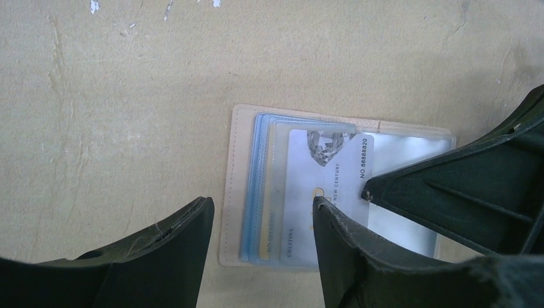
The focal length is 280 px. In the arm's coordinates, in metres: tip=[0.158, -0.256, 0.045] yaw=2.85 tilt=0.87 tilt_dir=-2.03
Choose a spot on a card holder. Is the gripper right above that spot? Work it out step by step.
Card holder: at (234, 192)
Going straight down, the gripper lands at: (254, 195)
Offset right in the picture ≈ -0.013 m
Offset up in the picture ≈ 0.001 m
Picture right, in the arm's axes = (cos(yaw), sin(yaw)) = (cos(2.85), sin(2.85)) = (-0.958, 0.287)
Picture up, in the arm's axes = (-sin(yaw), cos(yaw)) = (-0.287, -0.958)
Move = offset right * picture right + offset up * picture up = -0.013 * (-0.958, 0.287) + 0.001 * (-0.287, -0.958) = (0.012, -0.005) m
Goal = tip + move = (0.158, -0.256) + (0.012, -0.005) = (0.170, -0.261) m
Distance to move = sqrt(0.012^2 + (-0.005)^2) = 0.013 m
Lined up (within 0.02 m)? 0.013 < 0.02, so yes
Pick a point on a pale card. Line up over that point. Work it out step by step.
Pale card: at (327, 173)
Going straight down, the gripper lands at: (254, 195)
Offset right in the picture ≈ 0.050 m
Offset up in the picture ≈ 0.014 m
Picture right, in the arm's axes = (cos(yaw), sin(yaw)) = (cos(2.85), sin(2.85)) = (-0.958, 0.287)
Picture up, in the arm's axes = (-sin(yaw), cos(yaw)) = (-0.287, -0.958)
Move = offset right * picture right + offset up * picture up = 0.050 * (-0.958, 0.287) + 0.014 * (-0.287, -0.958) = (-0.052, 0.001) m
Goal = tip + move = (0.158, -0.256) + (-0.052, 0.001) = (0.106, -0.255) m
Distance to move = sqrt((-0.052)^2 + 0.001^2) = 0.052 m
Lined up already (within 0.02 m)? 0.052 >= 0.02, so no
